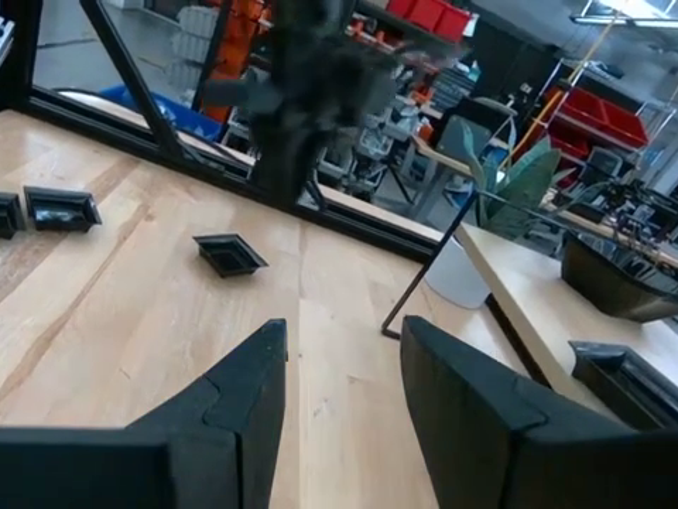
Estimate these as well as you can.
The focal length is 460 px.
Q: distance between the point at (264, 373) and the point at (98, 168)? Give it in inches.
Around 21.9 inches
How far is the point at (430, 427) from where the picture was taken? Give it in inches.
Around 3.5 inches
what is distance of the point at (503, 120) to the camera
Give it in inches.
Around 91.3 inches
